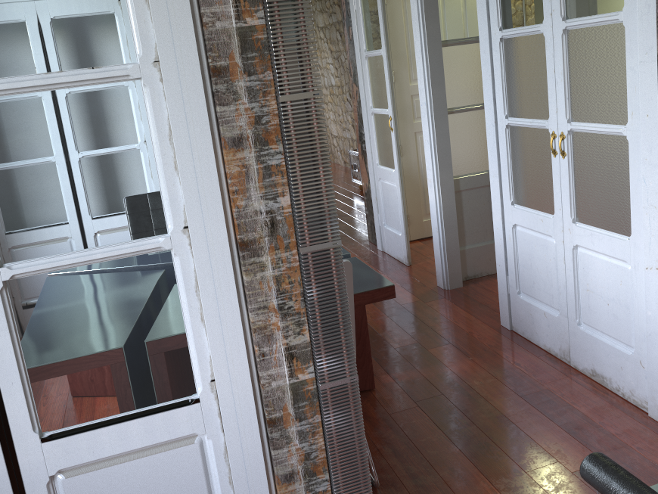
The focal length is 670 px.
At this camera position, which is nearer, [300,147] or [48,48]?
[48,48]

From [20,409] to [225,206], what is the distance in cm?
71

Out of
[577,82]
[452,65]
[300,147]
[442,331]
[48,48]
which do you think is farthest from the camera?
[452,65]

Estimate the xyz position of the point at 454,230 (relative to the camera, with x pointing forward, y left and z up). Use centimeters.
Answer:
(439, -83, 11)

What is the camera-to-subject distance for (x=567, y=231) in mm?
3042

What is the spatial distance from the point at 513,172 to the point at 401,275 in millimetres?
1645

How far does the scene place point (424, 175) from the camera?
18.4 feet

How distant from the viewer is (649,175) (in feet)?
8.08

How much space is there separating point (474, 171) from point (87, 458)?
330 cm

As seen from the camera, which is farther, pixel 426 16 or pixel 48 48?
pixel 426 16

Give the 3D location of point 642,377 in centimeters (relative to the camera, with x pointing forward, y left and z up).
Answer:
(277, -129, -54)

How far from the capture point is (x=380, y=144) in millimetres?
5165

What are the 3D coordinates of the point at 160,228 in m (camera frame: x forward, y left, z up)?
(1.71, 0.43, 0.05)

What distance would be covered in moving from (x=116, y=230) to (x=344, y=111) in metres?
8.35

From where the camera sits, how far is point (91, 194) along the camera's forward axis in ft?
5.40

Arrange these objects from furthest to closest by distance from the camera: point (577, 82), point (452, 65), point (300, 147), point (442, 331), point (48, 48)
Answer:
point (452, 65) → point (442, 331) → point (577, 82) → point (300, 147) → point (48, 48)

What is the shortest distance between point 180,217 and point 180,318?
10.7 inches

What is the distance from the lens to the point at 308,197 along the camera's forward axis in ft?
5.72

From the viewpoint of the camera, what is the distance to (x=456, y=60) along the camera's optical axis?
4.25 metres

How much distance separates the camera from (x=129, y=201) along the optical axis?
168cm

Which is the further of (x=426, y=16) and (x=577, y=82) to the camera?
(x=426, y=16)

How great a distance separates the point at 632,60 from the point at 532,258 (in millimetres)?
1226

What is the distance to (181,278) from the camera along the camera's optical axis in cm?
175
